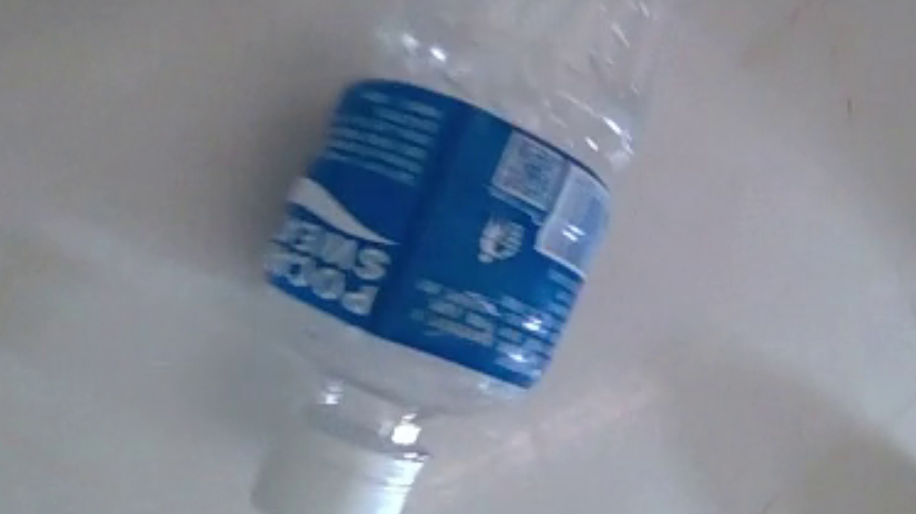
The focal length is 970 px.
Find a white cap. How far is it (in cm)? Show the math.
Pixel: (334, 483)
Edges: (266, 463), (402, 505)
Apparent size = √((402 - 266)² + (505 - 463)²) = 142 px
Actual size ≈ 2.8 cm
Distance = focal length · actual size / apparent size = 970 · 2.8 / 142 = 19.1 cm
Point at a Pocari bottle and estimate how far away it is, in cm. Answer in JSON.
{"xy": [432, 248], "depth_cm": 17.2}
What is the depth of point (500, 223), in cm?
17.5
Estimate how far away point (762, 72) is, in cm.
27.8
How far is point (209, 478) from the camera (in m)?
0.217
